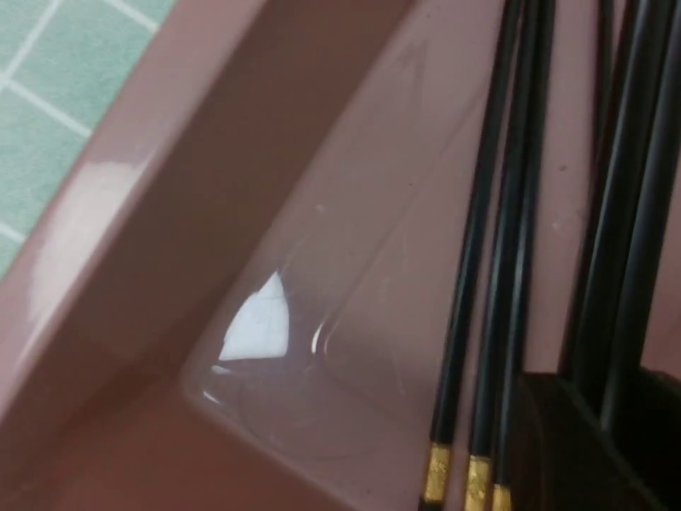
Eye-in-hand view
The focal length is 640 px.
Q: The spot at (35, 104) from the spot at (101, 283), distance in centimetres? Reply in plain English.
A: It's about 10.9 centimeters.
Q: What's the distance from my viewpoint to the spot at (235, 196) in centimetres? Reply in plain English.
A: Approximately 17.1 centimeters.
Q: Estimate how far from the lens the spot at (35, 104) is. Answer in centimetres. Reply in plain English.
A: 21.2 centimeters.
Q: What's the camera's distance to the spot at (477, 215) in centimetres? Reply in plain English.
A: About 21.4 centimeters from the camera.
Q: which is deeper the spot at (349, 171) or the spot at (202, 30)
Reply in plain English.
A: The spot at (349, 171) is the farther one.
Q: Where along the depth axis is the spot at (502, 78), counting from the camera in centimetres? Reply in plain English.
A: The depth is 21.2 centimeters.
